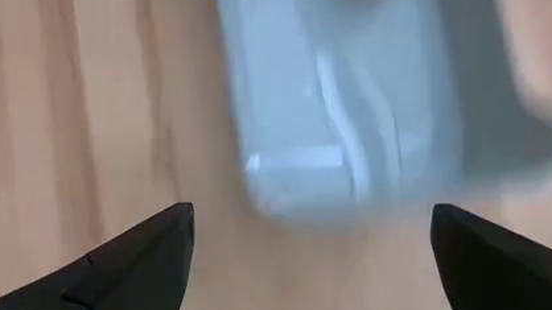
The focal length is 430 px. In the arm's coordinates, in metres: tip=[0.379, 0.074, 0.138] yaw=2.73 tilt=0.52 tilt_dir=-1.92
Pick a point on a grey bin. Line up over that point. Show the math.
Grey bin: at (375, 63)
Spot straight below the gripper: (300, 215)
Offset right in the image ~ 0.047 m
Offset up in the image ~ 0.092 m
Image right, in the arm's axes = (cos(yaw), sin(yaw)) = (cos(2.73), sin(2.73)) = (-0.916, 0.400)
Image up, in the arm's axes = (-sin(yaw), cos(yaw)) = (-0.400, -0.916)
Move = offset right * image right + offset up * image up = 0.047 * (-0.916, 0.400) + 0.092 * (-0.400, -0.916) = (-0.080, -0.065) m
New position = tip + move = (0.379, 0.074) + (-0.080, -0.065) = (0.299, 0.009) m
Distance to move = sqrt((-0.080)**2 + (-0.065)**2) = 0.103 m
Lined up to begin with (within 0.02 m)? 0.103 >= 0.02, so no
